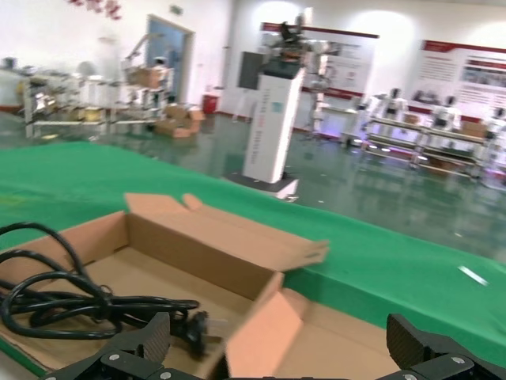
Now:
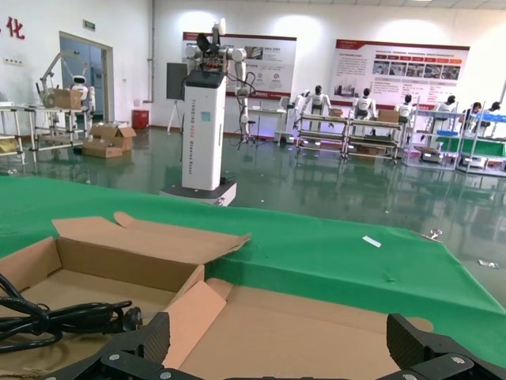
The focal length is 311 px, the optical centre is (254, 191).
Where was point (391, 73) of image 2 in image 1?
[483, 82]
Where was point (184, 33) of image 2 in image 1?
[263, 24]
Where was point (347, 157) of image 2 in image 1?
[416, 169]
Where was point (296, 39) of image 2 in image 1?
[379, 37]
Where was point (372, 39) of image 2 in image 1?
[466, 42]
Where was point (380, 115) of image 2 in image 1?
[464, 127]
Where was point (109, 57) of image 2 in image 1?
[190, 41]
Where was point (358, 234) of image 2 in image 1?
[453, 263]
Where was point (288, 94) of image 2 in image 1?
[361, 94]
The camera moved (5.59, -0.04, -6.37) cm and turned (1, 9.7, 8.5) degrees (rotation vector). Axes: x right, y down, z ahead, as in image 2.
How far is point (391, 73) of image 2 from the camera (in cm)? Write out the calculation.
In image 1: (483, 82)
Lens distortion: small
With the camera's turn undone = (483, 82) rotated by (-1, -9.7, -8.5) degrees = (394, 72)
Disparity in x = 394 − 391 = 3 px, too small to triangulate
Depth ≈ 595.7 cm
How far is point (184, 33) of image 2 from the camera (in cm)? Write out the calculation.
In image 1: (263, 24)
Lens distortion: small
With the camera's turn undone = (263, 24) rotated by (-1, -9.7, -8.5) degrees = (186, 33)
Disparity in x = 186 − 184 = 2 px, too small to triangulate
Depth ≈ 636.1 cm
